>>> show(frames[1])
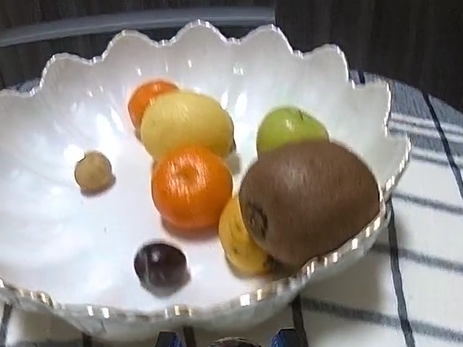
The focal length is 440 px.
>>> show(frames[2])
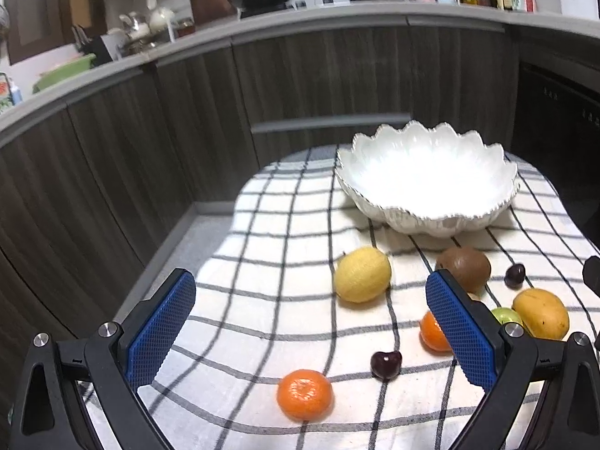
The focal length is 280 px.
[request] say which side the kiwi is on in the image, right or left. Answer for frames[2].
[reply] right
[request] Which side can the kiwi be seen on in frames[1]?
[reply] right
